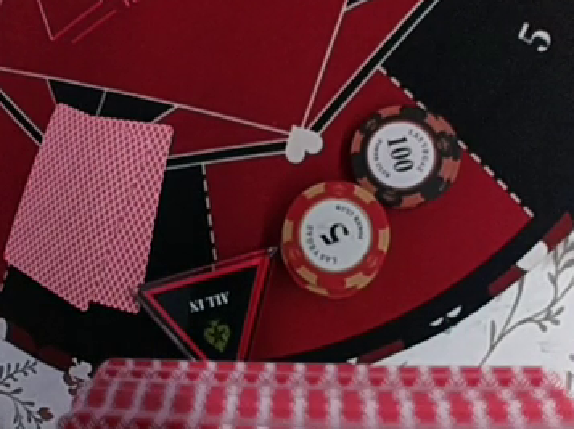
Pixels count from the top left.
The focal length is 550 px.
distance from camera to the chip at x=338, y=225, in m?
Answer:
0.200 meters
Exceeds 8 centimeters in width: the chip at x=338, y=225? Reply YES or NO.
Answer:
NO
